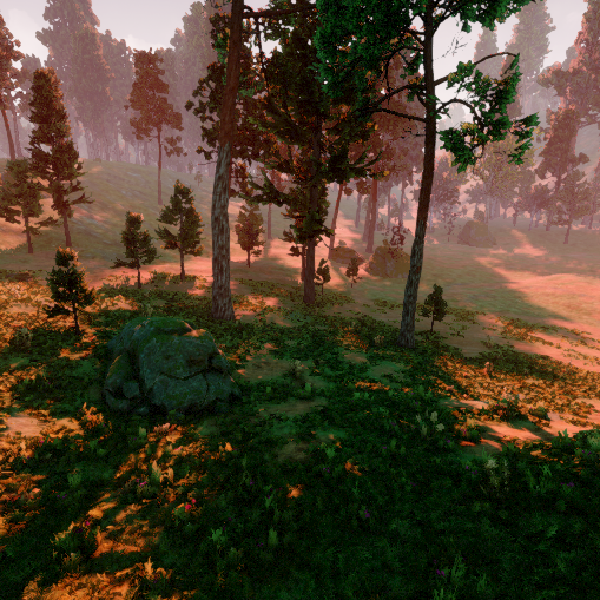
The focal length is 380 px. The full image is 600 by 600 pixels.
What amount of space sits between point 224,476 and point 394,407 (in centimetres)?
649

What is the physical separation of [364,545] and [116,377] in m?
8.69

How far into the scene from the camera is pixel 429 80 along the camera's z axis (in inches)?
732

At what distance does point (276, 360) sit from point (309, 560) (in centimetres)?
1228

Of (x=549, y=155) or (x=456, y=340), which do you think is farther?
(x=549, y=155)

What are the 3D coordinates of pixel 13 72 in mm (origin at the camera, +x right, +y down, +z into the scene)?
(-52508, -41726, 67456)

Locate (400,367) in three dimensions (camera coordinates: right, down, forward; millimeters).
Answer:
(4812, 3213, 18287)

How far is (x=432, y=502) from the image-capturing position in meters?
6.31

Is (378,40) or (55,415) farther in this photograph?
(378,40)

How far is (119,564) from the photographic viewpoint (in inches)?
210

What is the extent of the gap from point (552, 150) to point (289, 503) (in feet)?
307

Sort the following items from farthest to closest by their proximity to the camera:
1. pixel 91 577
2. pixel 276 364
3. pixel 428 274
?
pixel 428 274
pixel 276 364
pixel 91 577

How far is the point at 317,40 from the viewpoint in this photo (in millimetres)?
16688

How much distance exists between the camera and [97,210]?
179ft

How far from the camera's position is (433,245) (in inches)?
2974

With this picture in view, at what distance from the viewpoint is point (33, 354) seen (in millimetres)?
12996

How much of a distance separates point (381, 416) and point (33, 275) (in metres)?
32.9

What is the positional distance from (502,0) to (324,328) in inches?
744

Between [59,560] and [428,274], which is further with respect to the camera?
[428,274]

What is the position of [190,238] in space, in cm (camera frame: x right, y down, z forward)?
(-966, -542, 3299)

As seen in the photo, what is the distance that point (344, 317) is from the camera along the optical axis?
30964mm

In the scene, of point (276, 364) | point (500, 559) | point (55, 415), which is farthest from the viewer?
point (276, 364)

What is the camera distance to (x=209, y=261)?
163 ft
